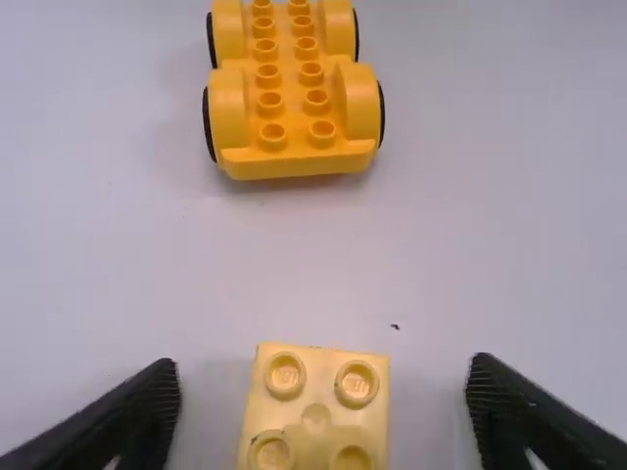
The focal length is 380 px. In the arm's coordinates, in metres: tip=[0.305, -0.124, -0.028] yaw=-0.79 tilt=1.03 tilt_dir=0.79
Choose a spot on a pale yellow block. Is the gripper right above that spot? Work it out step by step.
Pale yellow block: pixel (315, 422)
Spot straight below the gripper: (323, 377)
Gap right in the picture ≈ -0.001 m
Gap up in the picture ≈ -0.011 m
Picture right, in the arm's axes = (cos(yaw), sin(yaw)) = (cos(-0.79), sin(-0.79)) = (0.704, -0.710)
Picture up, in the arm's axes = (-sin(yaw), cos(yaw)) = (0.710, 0.704)
Move = gap right · picture right + gap up · picture up = -0.001 · (0.704, -0.710) + (-0.011) · (0.710, 0.704) = (-0.009, -0.007) m
New position = tip + move = (0.305, -0.124) + (-0.009, -0.007) = (0.296, -0.131) m
Length of the move = √((-0.009)² + (-0.007)²) = 0.011 m
Lined up (within 0.02 m)? 0.011 < 0.02, so yes
